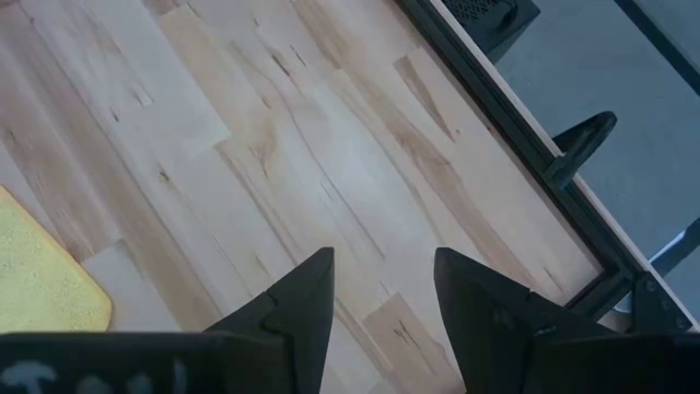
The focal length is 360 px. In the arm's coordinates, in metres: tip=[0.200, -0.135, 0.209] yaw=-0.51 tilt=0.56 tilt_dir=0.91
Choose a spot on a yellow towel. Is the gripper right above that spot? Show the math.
Yellow towel: pixel (55, 300)
Where the gripper would land: (341, 266)
Gap right in the image: about -0.247 m
Gap up in the image: about -0.029 m
Image right, in the arm's axes = (cos(yaw), sin(yaw)) = (cos(-0.51), sin(-0.51)) = (0.873, -0.488)
Image up, in the arm's axes = (-sin(yaw), cos(yaw)) = (0.488, 0.873)
Move = gap right * image right + gap up * image up = -0.247 * (0.873, -0.488) + (-0.029) * (0.488, 0.873) = (-0.230, 0.095) m
New position = tip + move = (0.200, -0.135) + (-0.230, 0.095) = (-0.030, -0.040) m
Distance to move = sqrt((-0.230)^2 + 0.095^2) = 0.249 m
Lined up (within 0.02 m)? 0.249 >= 0.02, so no
